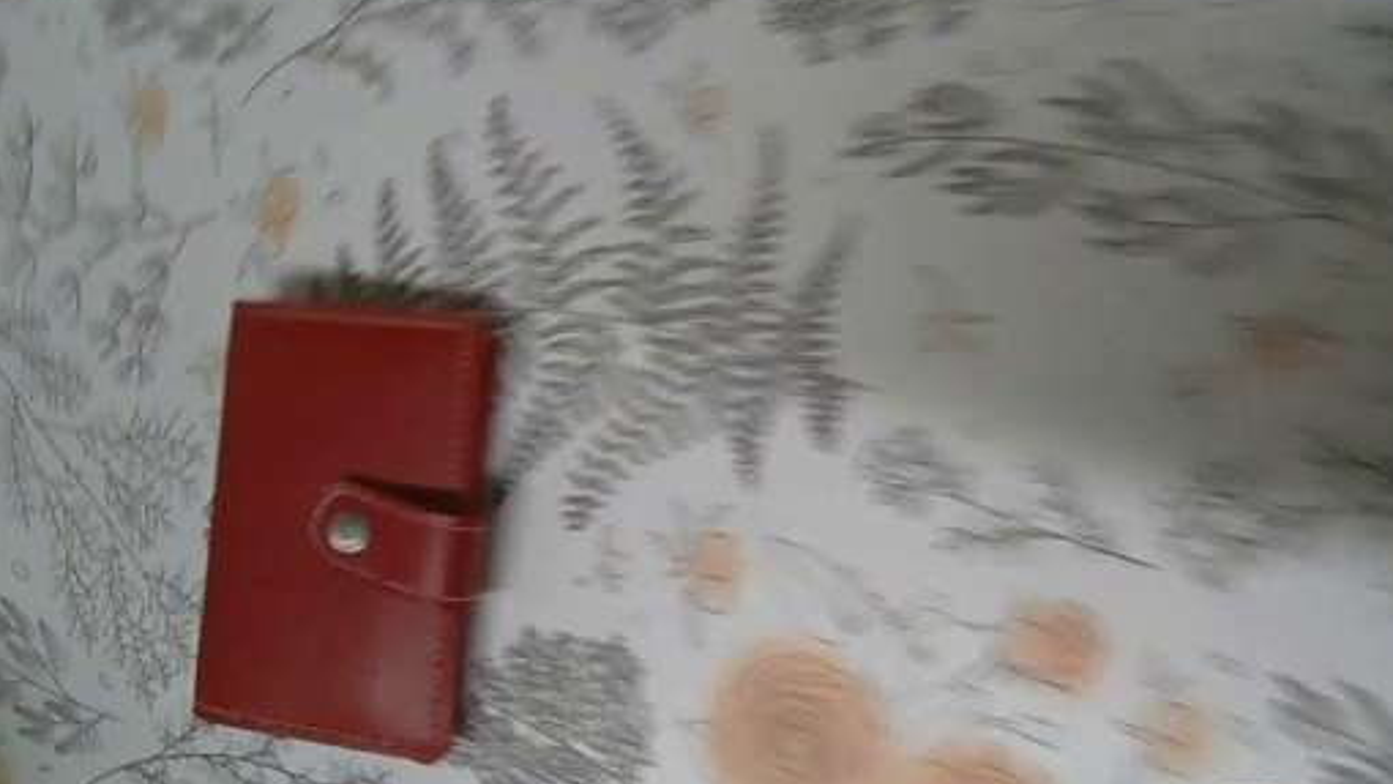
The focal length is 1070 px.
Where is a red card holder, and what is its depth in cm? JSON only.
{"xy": [348, 509], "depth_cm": 24.6}
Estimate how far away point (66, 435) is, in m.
0.308
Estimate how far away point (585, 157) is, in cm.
24.7
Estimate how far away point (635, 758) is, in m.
0.238
